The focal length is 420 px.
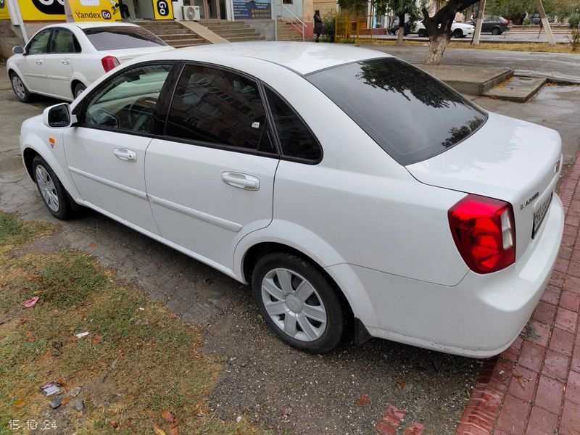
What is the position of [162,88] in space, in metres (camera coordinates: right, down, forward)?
(-0.88, -0.89, 2.91)

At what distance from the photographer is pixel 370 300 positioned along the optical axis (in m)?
2.10

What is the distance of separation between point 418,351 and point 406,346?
0.08m

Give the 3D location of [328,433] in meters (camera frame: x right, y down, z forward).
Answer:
(0.19, 1.07, 2.09)

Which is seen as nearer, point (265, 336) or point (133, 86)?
point (265, 336)

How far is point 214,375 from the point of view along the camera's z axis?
7.93ft

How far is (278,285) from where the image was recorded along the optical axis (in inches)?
100

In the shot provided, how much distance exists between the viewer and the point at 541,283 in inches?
80.3

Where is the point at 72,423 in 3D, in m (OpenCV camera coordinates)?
(-1.11, 1.06, 2.15)

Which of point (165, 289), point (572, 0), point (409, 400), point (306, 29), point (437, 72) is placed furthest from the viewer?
point (572, 0)

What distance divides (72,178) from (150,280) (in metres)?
1.28

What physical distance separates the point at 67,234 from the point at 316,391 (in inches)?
116

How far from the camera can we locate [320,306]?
238 cm

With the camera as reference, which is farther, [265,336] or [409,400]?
[265,336]

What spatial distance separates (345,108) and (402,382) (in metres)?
1.55

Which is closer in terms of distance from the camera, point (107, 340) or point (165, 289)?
point (107, 340)

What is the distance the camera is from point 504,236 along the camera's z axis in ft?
5.94

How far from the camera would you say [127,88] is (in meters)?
3.28

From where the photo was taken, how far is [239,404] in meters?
2.25

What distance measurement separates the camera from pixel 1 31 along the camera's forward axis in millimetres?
15359

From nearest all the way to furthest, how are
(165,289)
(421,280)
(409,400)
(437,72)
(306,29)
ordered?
(421,280) → (409,400) → (165,289) → (437,72) → (306,29)

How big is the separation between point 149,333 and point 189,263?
880 millimetres

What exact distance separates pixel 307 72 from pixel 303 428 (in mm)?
1892
